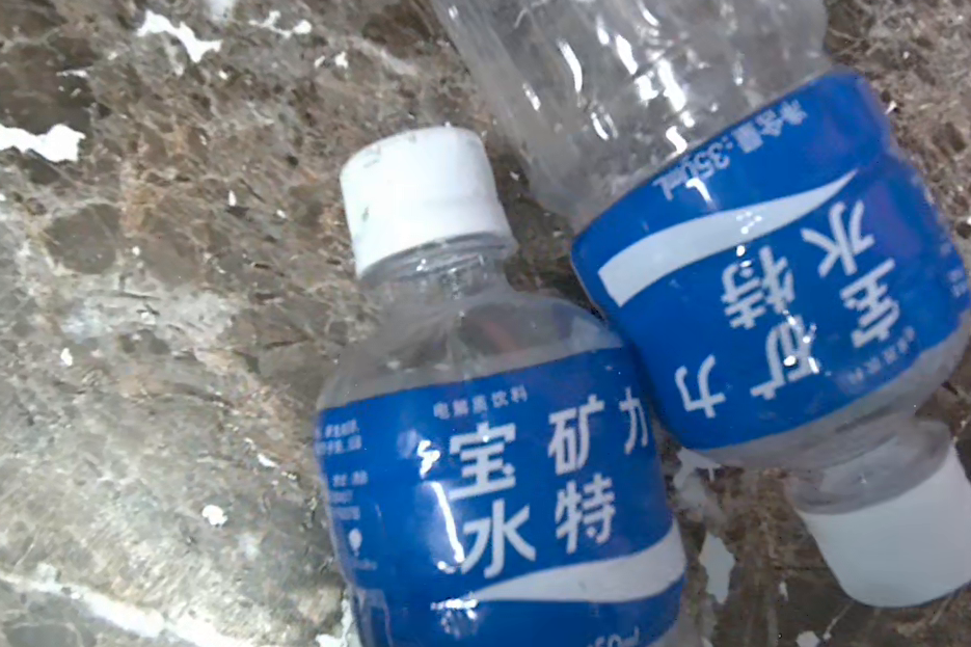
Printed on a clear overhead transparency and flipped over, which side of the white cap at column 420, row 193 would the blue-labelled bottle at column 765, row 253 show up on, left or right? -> left
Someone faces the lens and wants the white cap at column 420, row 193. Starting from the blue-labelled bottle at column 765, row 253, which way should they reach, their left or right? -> right
